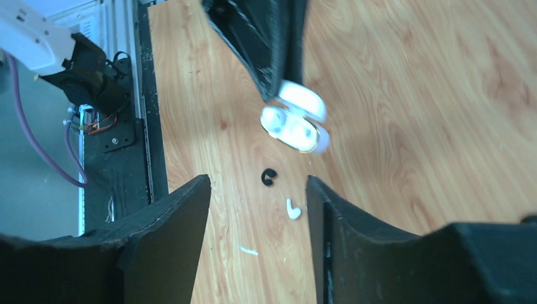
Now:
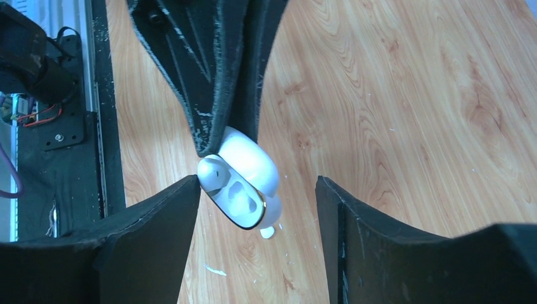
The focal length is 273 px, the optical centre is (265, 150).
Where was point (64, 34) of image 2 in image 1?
[119, 58]
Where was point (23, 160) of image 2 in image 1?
[88, 162]
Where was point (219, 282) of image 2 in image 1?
[252, 261]
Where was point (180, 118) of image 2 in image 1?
[213, 118]
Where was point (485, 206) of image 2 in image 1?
[518, 182]
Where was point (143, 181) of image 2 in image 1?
[183, 173]
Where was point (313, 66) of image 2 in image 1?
[330, 63]
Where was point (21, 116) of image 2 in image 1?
[86, 125]
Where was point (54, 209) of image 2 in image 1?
[111, 201]
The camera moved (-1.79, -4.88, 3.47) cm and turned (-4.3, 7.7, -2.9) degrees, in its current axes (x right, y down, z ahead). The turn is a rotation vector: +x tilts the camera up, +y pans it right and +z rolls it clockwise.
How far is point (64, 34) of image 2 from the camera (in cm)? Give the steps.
Same point in image 1: (119, 58)
Lens distortion: small
Without the rotation = (119, 58) rotated by (4.3, -7.7, 2.9) degrees = (68, 16)
Shift in y = 16 - 34 = -18 px
Pixels from centre = 16 - 150 = -134 px
Depth = (focal length * move down - pixels from centre * move ahead) / shift = (273 * (-4.88) - (-134) * 3.47) / (-18) = (-1332.24 - (-464.98)) / (-18) = -867.26 / (-18) = 48.2 cm
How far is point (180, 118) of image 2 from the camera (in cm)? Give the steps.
Same point in image 1: (213, 118)
Lens distortion: small
Without the rotation = (213, 118) rotated by (4.3, -7.7, 2.9) degrees = (175, 92)
Shift in y = 92 - 118 = -26 px
Pixels from centre = 92 - 150 = -58 px
Depth = (focal length * move down - pixels from centre * move ahead) / shift = (273 * (-4.88) - (-58) * 3.47) / (-26) = (-1332.24 - (-201.26)) / (-26) = -1130.98 / (-26) = 43.5 cm
